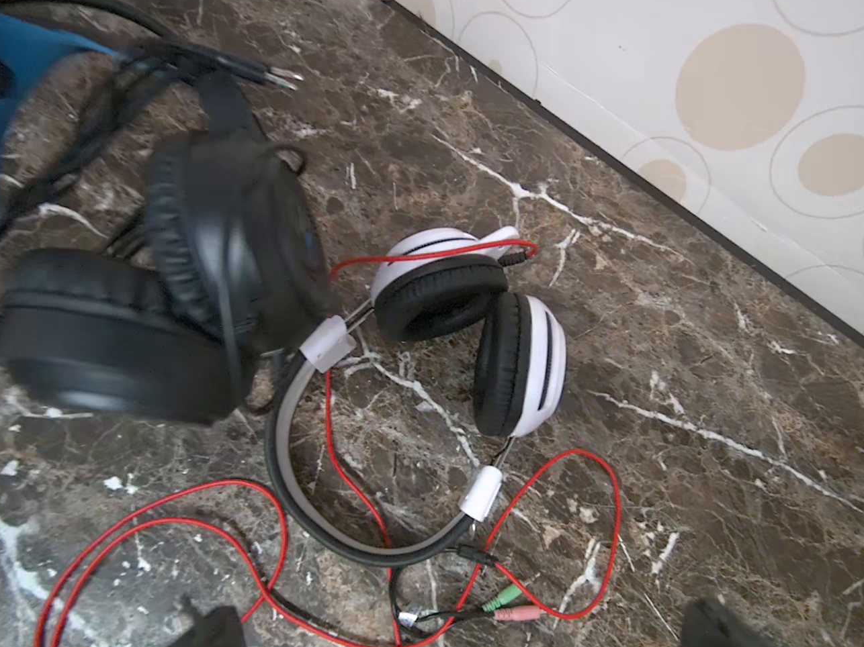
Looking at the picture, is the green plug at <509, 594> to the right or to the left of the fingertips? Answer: right
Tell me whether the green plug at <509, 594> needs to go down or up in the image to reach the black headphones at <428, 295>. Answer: up
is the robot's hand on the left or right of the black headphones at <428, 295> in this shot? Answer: right
